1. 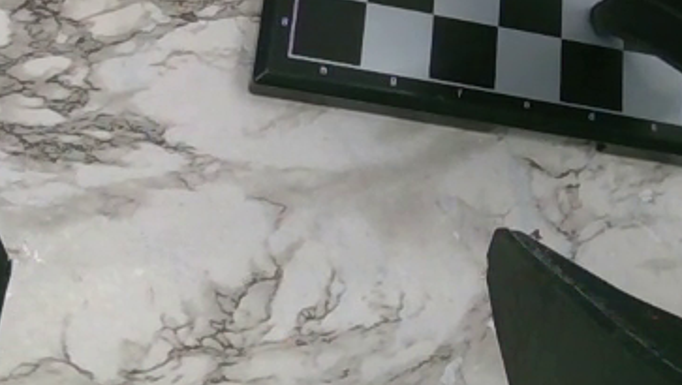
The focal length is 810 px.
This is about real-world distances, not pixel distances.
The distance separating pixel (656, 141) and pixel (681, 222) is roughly 4 cm.
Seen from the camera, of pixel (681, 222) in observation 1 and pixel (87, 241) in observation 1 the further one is pixel (681, 222) in observation 1.
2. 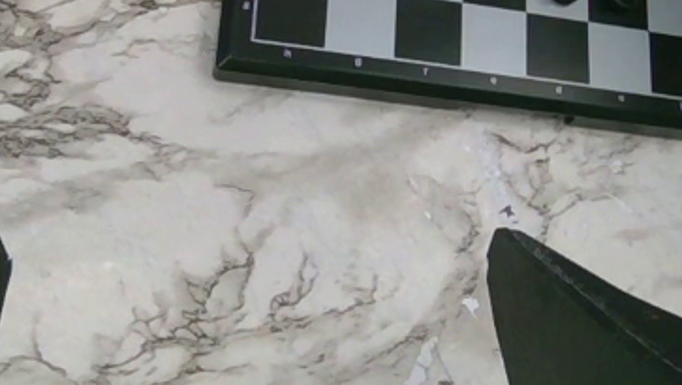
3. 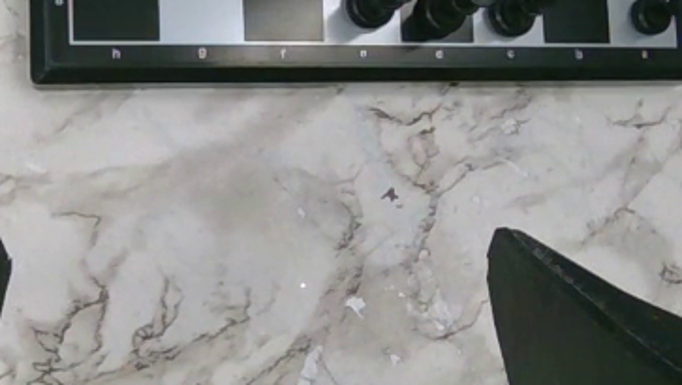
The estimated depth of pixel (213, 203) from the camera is 32 cm.
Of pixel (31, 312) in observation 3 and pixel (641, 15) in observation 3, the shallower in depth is pixel (31, 312) in observation 3.
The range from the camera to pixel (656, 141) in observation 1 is 39 cm.
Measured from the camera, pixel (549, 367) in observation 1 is 12 cm away.
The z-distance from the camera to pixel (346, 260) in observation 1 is 36 cm.
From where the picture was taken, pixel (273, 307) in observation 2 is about 35 cm away.
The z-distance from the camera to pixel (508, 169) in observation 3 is 35 cm.
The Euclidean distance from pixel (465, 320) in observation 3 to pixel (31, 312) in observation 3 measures 17 cm.
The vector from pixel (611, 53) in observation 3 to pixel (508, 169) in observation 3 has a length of 7 cm.
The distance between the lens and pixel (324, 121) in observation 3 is 33 cm.
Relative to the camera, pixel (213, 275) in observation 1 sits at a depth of 35 cm.
